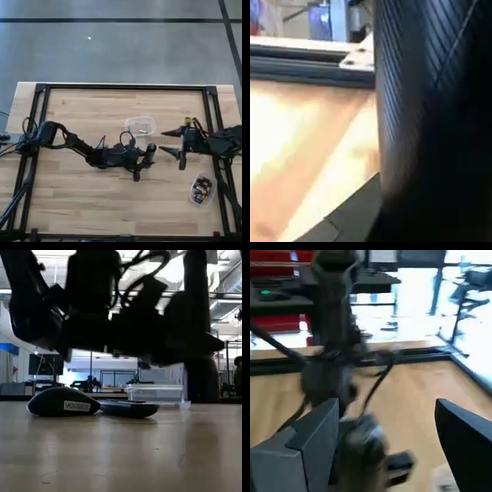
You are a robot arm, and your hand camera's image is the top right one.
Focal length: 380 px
Could you check which is nearer to the camera, the dark ribbed tube at column 491, row 85 or the spot at pixel column 295, row 90?
Answer:
dark ribbed tube at column 491, row 85
Can you tell how far the spot at pixel column 416, row 192 is from the camera? (in centimetres) Leave out the unit.
Answer:
6.8
what depth is the spot at pixel column 277, row 184 at
(in centimetres) Leave out the unit.
Answer:
27.7
How far does the camera sit from the spot at pixel column 477, row 159? (in centimetres) Leave out the unit.
Answer:
6.1
How far does the camera sit from the spot at pixel column 424, row 226? (in centimetres) Leave out the unit.
Answer:
6.9
Which one's nearer, the spot at pixel column 274, row 30 or the spot at pixel column 486, row 78?
Answer:
spot at pixel column 486, row 78
